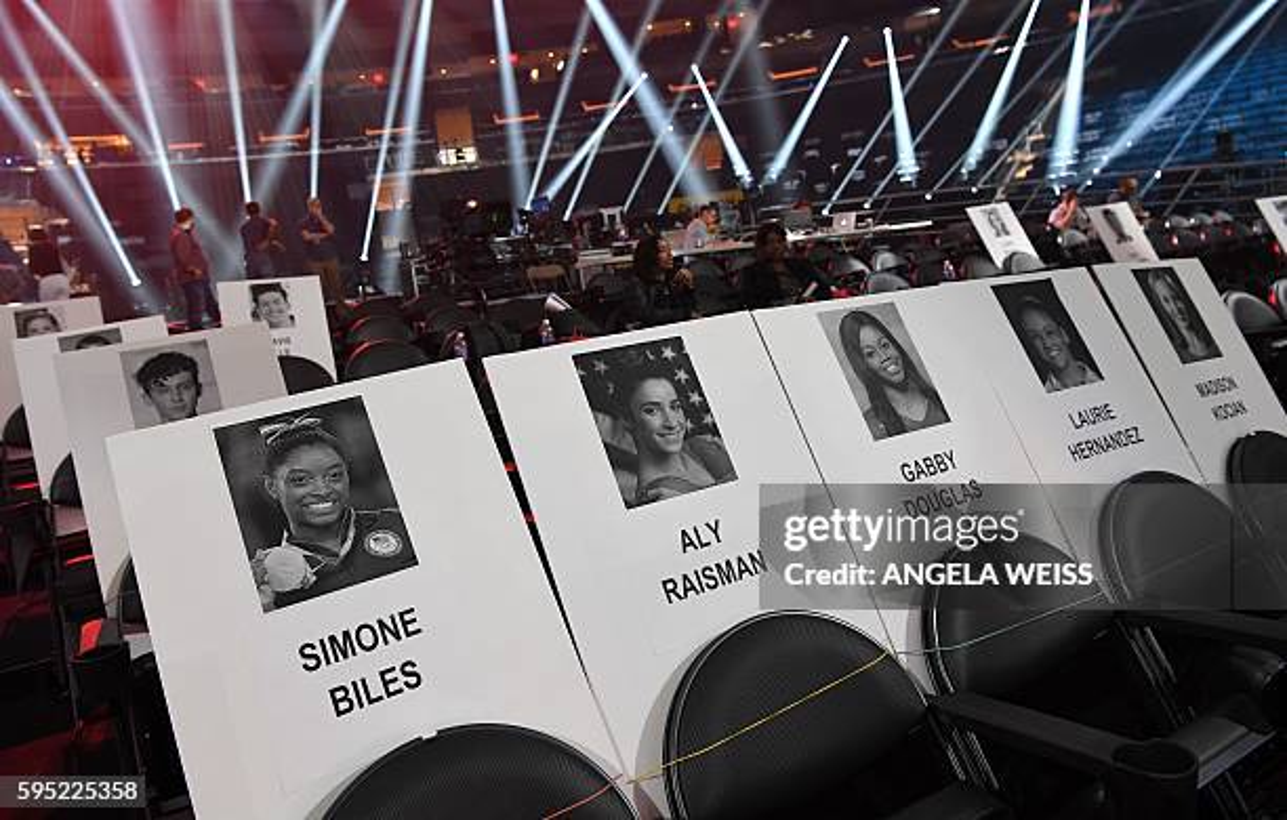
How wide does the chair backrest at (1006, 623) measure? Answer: Best guess: 0.47 m.
